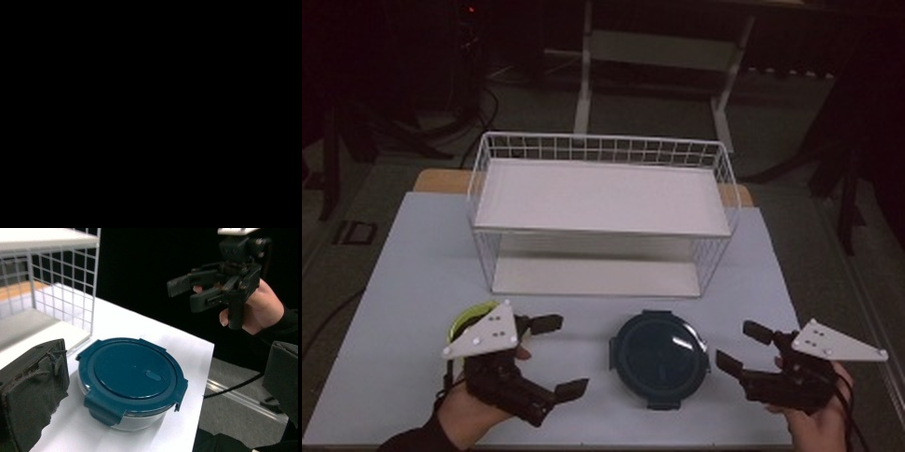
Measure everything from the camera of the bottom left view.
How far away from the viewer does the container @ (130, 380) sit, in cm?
26.1 cm
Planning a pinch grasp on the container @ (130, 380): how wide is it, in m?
0.139 m
